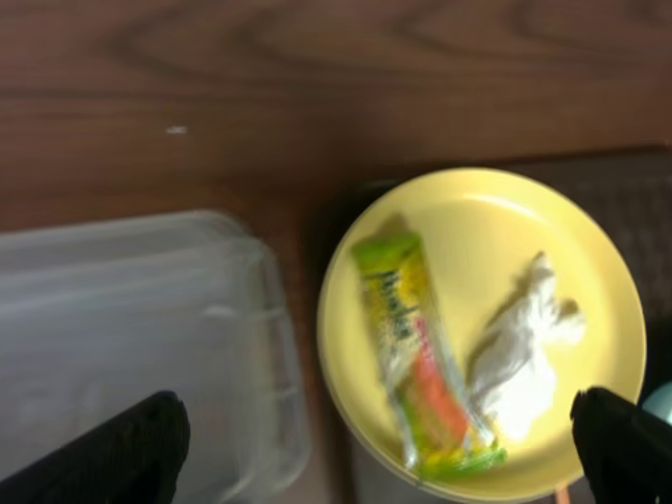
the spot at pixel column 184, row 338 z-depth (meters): 0.267
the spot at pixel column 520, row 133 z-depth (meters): 0.307
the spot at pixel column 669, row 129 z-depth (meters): 0.310
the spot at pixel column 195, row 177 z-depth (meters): 0.296
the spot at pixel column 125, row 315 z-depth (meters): 0.270
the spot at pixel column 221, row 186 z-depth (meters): 0.294
